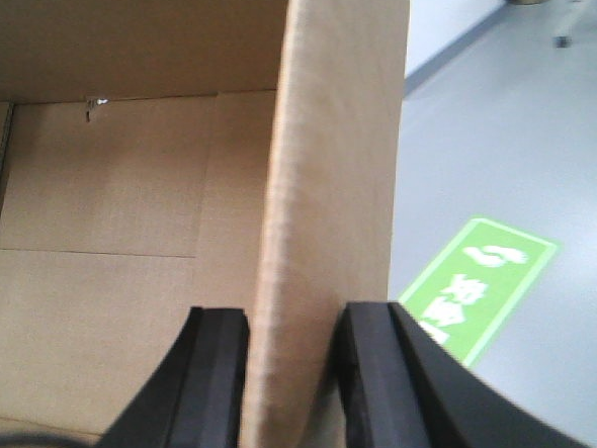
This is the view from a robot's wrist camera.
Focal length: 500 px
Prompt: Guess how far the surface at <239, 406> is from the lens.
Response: 8.5cm

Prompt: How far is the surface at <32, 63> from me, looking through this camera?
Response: 34.5cm

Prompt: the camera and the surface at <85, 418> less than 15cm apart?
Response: no

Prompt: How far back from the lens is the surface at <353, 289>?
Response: 13.3cm

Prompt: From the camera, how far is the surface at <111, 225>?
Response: 37.9cm

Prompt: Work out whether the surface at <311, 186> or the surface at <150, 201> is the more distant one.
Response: the surface at <150, 201>

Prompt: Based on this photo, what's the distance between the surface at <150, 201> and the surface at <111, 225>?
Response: 3.6cm

